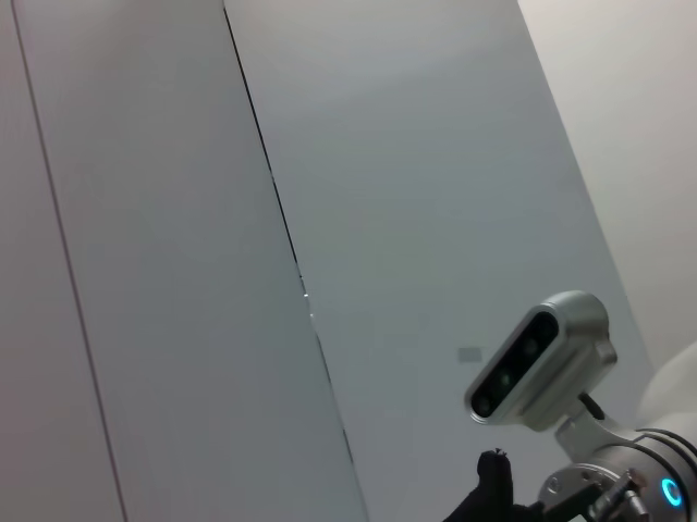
Question: How far into the scene is pixel 254,103, counting from the camera?
Answer: Approximately 41.2 in

Question: Nearer to camera: the wall panels @ 415,219, or pixel 627,274?
Answer: The wall panels @ 415,219

Question: In this picture, how far from the camera is pixel 251,187?
Answer: Approximately 37.3 in

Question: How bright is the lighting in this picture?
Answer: Fairly dim and soft

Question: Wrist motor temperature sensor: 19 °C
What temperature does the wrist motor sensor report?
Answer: The wrist motor sensor reports 19 °C.

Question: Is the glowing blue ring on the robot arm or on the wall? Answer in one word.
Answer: Arm

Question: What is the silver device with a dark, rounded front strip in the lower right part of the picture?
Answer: A camera

Question: Checking: how far is pixel 83,457 from my camera right now?
Answer: Approximately 20.8 in

